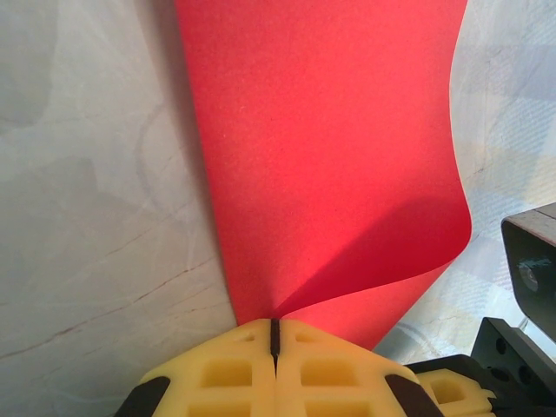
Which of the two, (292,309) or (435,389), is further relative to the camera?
(435,389)

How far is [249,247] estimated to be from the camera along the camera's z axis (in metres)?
0.08

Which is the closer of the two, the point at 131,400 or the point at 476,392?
the point at 131,400

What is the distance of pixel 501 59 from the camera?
0.15 m

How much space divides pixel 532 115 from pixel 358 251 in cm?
18.0

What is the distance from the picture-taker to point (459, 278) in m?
0.21

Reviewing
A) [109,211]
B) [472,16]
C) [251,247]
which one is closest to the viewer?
[109,211]

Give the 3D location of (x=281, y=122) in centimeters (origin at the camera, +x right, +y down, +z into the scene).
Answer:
(0.2, -1.9, 7.4)

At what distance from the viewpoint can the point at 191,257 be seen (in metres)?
0.07

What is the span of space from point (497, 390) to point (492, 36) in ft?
0.44

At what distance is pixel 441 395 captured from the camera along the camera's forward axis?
0.423 ft

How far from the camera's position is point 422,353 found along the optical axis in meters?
0.21

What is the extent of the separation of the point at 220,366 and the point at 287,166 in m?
0.05

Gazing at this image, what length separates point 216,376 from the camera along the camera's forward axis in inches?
2.80

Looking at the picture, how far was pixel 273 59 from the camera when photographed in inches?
2.64

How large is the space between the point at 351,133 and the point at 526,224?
2.78 inches

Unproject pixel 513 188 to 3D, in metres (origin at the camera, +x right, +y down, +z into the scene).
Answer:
(0.168, -0.014, 0.235)

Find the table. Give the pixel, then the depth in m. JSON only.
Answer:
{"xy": [87, 217], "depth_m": 0.053}
